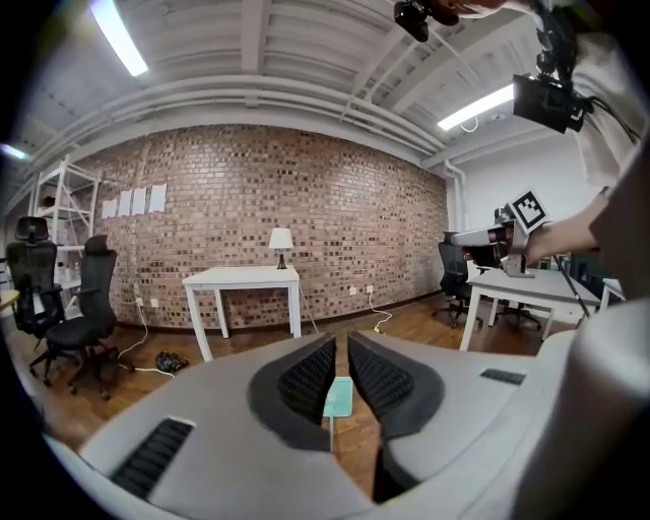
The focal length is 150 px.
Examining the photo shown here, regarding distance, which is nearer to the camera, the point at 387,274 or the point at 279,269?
the point at 279,269

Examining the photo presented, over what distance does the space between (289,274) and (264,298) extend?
609mm

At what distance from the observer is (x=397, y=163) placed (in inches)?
79.44

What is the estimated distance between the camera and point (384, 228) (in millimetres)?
1985

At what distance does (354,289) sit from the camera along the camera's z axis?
73.76 inches

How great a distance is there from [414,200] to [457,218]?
915mm

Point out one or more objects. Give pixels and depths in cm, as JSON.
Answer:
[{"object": "distant dustpan", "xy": [339, 397], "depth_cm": 68.1}]

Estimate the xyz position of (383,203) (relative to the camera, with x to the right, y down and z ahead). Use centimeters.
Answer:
(66.0, -70.8, 195.4)

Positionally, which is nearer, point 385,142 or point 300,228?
point 300,228

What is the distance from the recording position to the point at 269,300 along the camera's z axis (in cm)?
149.6

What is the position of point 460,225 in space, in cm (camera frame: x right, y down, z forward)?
(218.9, -52.5, 219.9)

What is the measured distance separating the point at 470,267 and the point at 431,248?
868mm

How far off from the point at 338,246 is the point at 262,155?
4.256 feet

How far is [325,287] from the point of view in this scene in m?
1.726

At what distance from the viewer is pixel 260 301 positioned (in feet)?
4.786

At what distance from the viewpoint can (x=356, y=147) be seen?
5.740ft

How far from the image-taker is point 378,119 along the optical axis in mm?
1420

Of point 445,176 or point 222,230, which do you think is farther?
point 445,176
